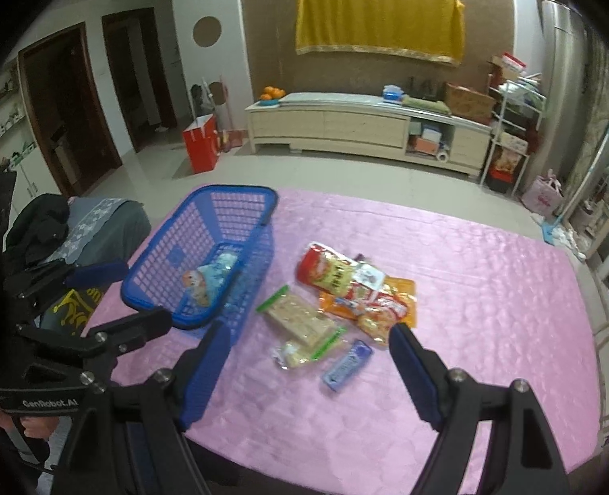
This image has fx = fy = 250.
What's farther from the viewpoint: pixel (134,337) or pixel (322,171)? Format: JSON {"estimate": "pixel (322,171)"}
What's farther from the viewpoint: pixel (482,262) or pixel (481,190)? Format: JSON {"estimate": "pixel (481,190)"}
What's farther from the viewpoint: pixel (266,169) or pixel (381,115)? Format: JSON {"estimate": "pixel (266,169)"}
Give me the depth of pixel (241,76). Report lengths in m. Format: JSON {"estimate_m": 1.61}
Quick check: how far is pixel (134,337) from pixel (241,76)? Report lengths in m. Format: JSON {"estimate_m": 2.14}
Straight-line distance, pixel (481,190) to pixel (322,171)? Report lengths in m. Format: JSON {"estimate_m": 1.09}
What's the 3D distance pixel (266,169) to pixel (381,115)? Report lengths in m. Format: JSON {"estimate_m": 0.82}
